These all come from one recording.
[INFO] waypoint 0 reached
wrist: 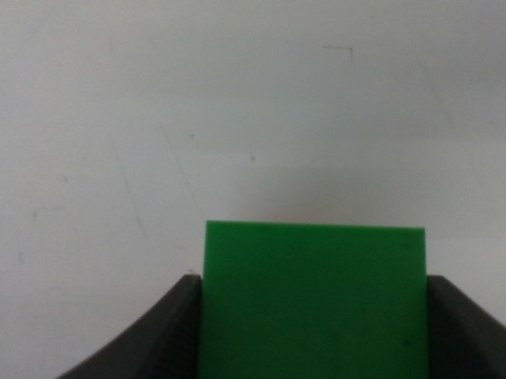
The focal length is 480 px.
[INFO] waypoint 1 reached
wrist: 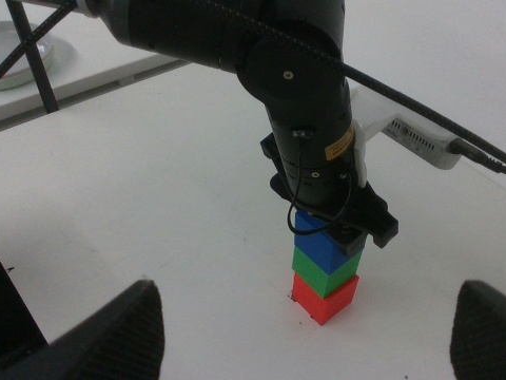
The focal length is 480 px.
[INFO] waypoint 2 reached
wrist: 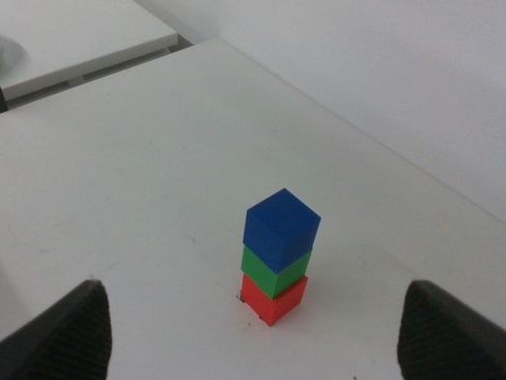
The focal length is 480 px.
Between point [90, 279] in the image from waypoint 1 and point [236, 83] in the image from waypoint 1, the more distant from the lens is point [236, 83] in the image from waypoint 1.
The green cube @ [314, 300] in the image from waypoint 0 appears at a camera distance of 0.110 m.
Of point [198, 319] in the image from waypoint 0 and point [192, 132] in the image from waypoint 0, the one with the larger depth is point [192, 132] in the image from waypoint 0.
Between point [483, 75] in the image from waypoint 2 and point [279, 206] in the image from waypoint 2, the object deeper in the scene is point [483, 75] in the image from waypoint 2.
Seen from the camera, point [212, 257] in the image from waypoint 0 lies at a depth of 0.115 m.
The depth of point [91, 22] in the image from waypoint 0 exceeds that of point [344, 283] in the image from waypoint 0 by 0.117 m.
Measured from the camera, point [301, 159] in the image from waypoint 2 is 0.724 m away.
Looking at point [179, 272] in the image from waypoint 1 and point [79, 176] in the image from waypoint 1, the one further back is point [79, 176] in the image from waypoint 1.
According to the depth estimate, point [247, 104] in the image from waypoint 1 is 0.785 m from the camera.
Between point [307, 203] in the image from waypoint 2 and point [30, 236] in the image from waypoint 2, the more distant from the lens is point [307, 203] in the image from waypoint 2.
